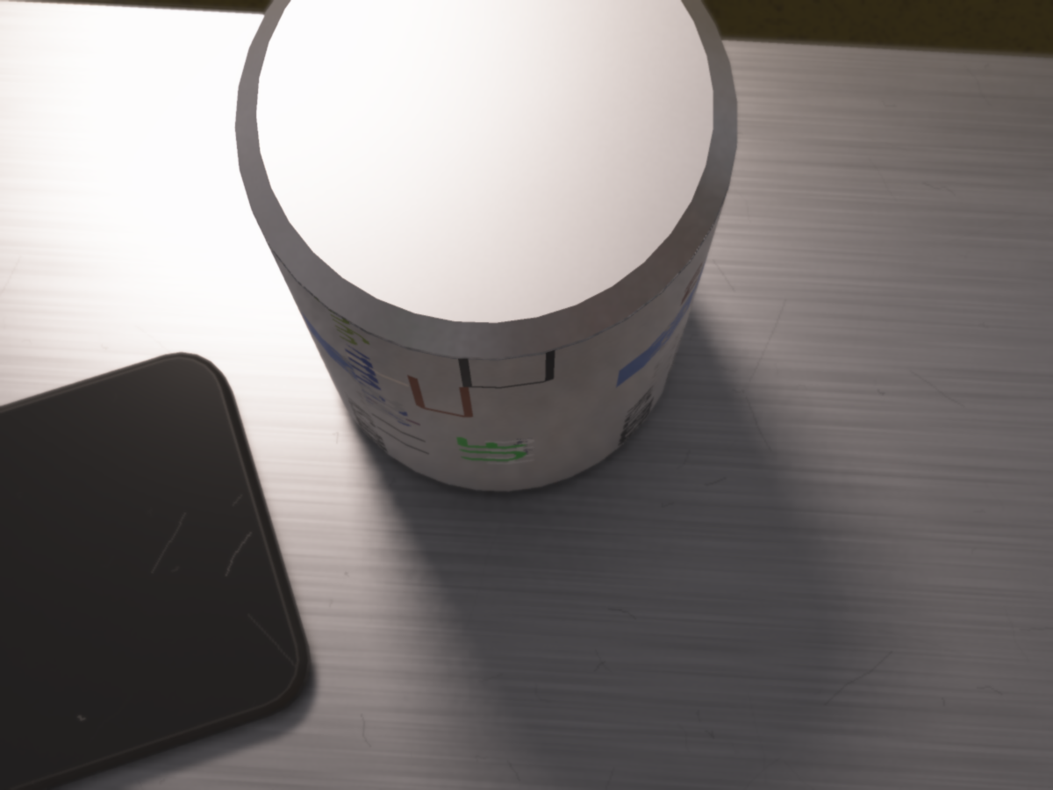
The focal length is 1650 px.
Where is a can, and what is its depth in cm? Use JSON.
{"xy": [490, 214], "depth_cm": 23.5}
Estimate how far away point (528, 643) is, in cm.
32.9
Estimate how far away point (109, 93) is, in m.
0.36
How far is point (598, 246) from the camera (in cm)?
23.3
